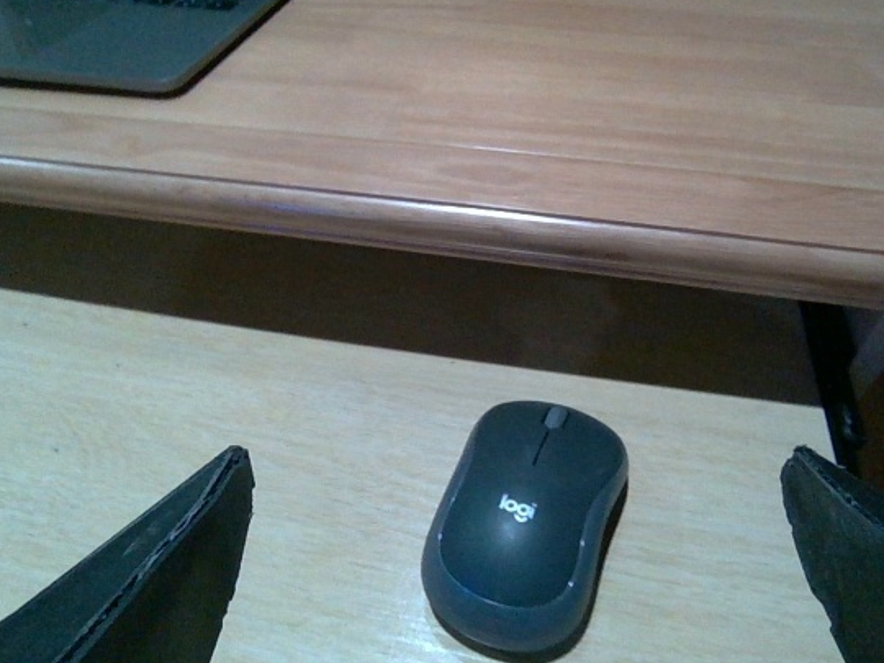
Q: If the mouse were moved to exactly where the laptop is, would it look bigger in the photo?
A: No
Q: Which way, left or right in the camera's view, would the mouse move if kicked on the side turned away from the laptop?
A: Left
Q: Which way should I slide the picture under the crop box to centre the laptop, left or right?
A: Right
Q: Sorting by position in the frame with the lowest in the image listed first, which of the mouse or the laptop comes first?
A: The mouse
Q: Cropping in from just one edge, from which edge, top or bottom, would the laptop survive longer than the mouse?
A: Bottom
